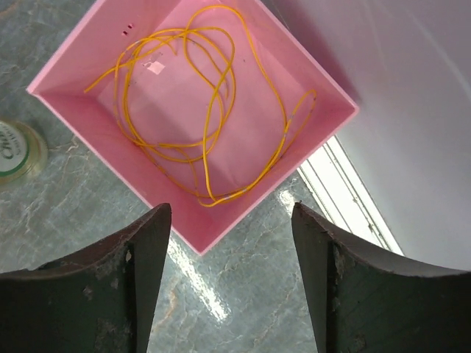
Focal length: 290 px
fingertip distance (the pink tray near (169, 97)) = 6 inches
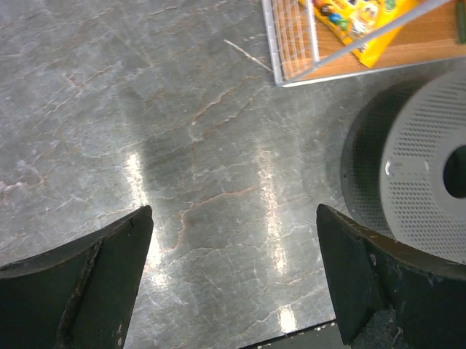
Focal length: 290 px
fingertip distance (the yellow snack bag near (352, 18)) = 9 inches
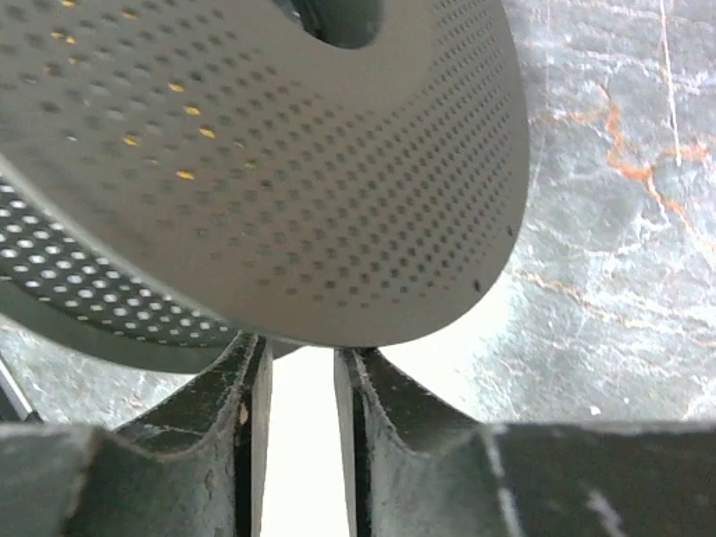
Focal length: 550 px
fingertip distance (the perforated flange near (309, 188)) = 2 inches
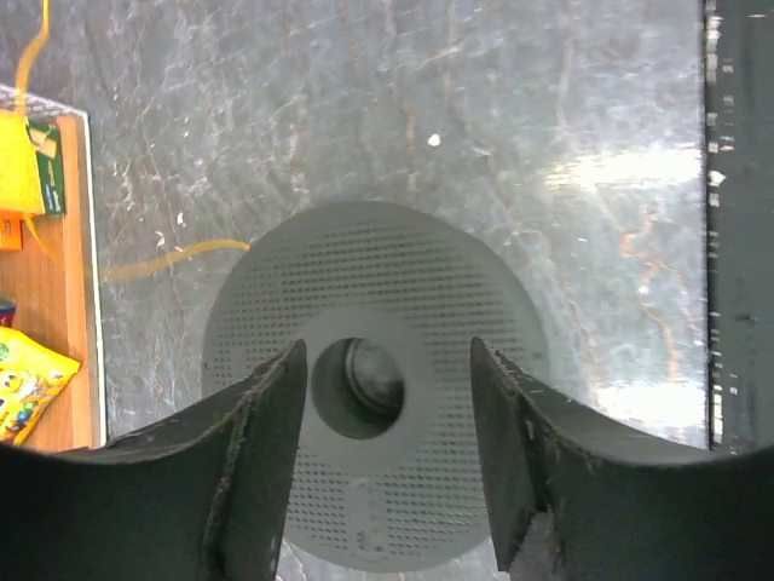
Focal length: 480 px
fingertip distance (the yellow snack bag near (33, 372)) = 14 inches
